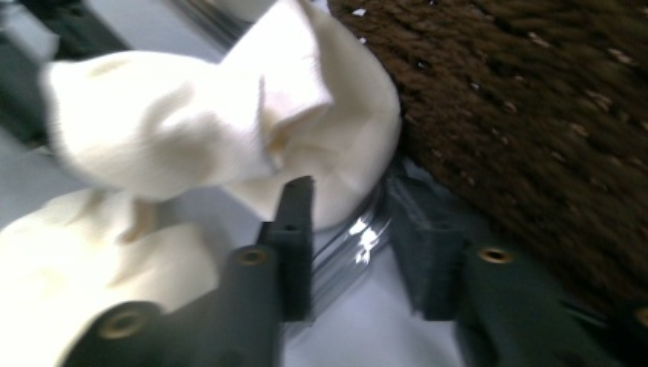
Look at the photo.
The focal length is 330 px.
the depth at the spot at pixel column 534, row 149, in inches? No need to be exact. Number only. 3
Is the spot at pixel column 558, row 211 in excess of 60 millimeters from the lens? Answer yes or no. yes
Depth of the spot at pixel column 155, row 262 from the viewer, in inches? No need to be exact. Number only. 5
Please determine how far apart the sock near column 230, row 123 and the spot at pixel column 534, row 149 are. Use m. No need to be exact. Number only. 0.07
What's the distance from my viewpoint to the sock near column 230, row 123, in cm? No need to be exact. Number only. 7
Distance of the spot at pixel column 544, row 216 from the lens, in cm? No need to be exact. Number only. 9
